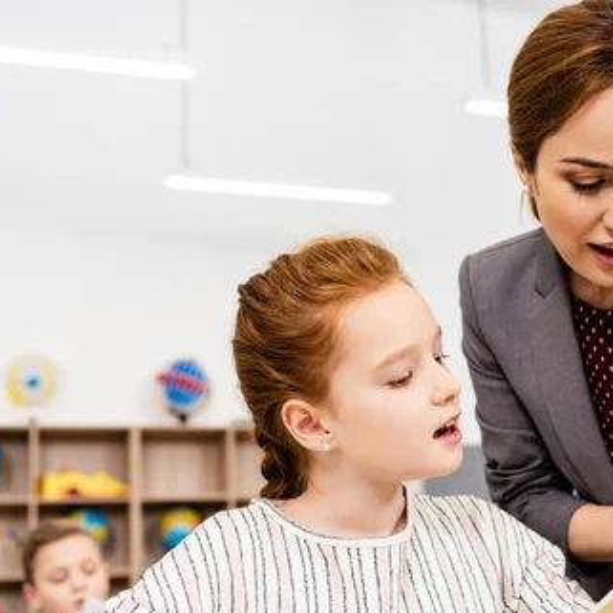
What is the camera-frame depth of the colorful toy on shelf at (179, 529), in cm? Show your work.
Opposite edges: (159, 520), (201, 520)
Real span parallel to the image plane: about 23.5 cm
Apparent span = 201 - 159 = 42 px
Focal length: about 1170 px
Distance from the camera = focal length * real span / apparent span = 1170 * 23.5 / 42 = 654.6 cm
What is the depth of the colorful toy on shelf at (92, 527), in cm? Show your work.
Opposite edges: (71, 513), (108, 548)
Real span parallel to the image plane: about 27.0 cm
Apparent span = sqrt((108 - 71)^2 + (548 - 513)^2) = 51 px
Distance from the camera = focal length * real span / apparent span = 1170 * 27.0 / 51 = 619.4 cm
